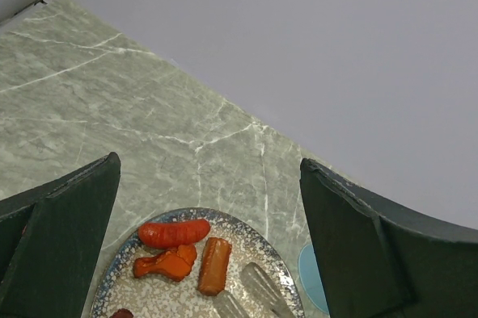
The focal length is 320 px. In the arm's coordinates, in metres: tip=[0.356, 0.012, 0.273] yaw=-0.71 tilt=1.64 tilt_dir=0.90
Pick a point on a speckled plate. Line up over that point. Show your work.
Speckled plate: at (153, 297)
Going straight down, the gripper lands at: (72, 298)
Error right in the image ~ 0.078 m
Error up in the image ~ 0.012 m
Image right, in the arm's axes = (cos(yaw), sin(yaw)) = (cos(-0.71), sin(-0.71)) = (0.758, -0.652)
Image up, in the arm's axes = (-sin(yaw), cos(yaw)) = (0.652, 0.758)
Move = error right * image right + error up * image up = 0.078 * (0.758, -0.652) + 0.012 * (0.652, 0.758) = (0.067, -0.042) m
Goal = tip + move = (0.356, 0.012) + (0.067, -0.042) = (0.423, -0.030) m
Distance to move = sqrt(0.067**2 + (-0.042)**2) = 0.079 m
Already lined up (within 0.02 m)? 0.079 >= 0.02, so no
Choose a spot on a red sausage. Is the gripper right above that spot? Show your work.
Red sausage: at (156, 235)
Going straight down, the gripper lands at: (72, 298)
Error right in the image ~ 0.060 m
Error up in the image ~ 0.066 m
Image right, in the arm's axes = (cos(yaw), sin(yaw)) = (cos(-0.71), sin(-0.71)) = (0.758, -0.652)
Image up, in the arm's axes = (-sin(yaw), cos(yaw)) = (0.652, 0.758)
Move = error right * image right + error up * image up = 0.060 * (0.758, -0.652) + 0.066 * (0.652, 0.758) = (0.089, 0.011) m
Goal = tip + move = (0.356, 0.012) + (0.089, 0.011) = (0.445, 0.023) m
Distance to move = sqrt(0.089**2 + 0.011**2) = 0.090 m
Lined up (within 0.02 m)? 0.090 >= 0.02, so no
